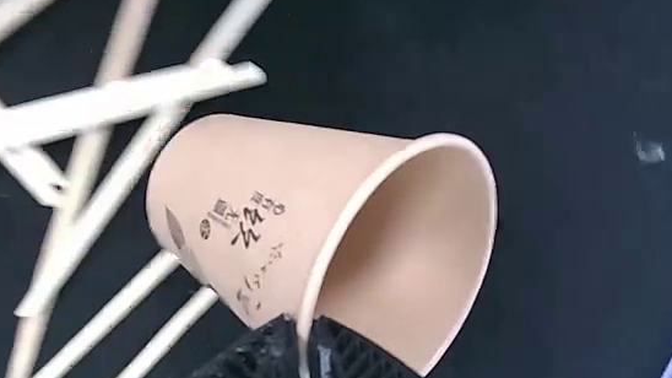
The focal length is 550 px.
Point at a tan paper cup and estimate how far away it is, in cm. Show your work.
Location: (408, 263)
Edge pixels: (150, 176), (486, 268)
Apparent size = sqrt((486 - 150)^2 + (268 - 176)^2) = 348 px
Physical size: about 12.8 cm
Distance = focal length * physical size / apparent size = 550 * 12.8 / 348 = 20.2 cm
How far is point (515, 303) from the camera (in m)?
0.301
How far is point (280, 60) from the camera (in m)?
0.234
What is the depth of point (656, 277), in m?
0.333
